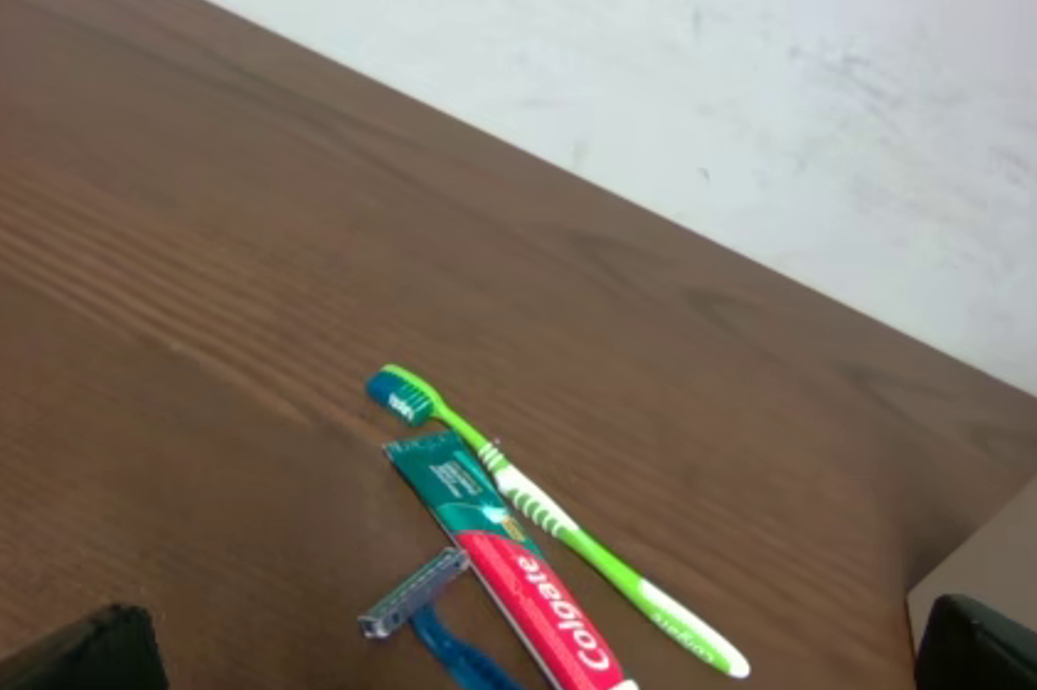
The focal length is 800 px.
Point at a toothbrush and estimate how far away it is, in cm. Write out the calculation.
Position in the image: (397, 385)
Edge pixels: (376, 372), (748, 669)
Size in the image = sqrt((748 - 376)**2 + (669 - 372)**2) = 476 px
Real size ~ 18.4 cm
Depth = focal length * real size / size in the image = 800 * 18.4 / 476 = 30.9 cm
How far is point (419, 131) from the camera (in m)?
0.554
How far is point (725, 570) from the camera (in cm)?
33.8
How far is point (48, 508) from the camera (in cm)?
24.6
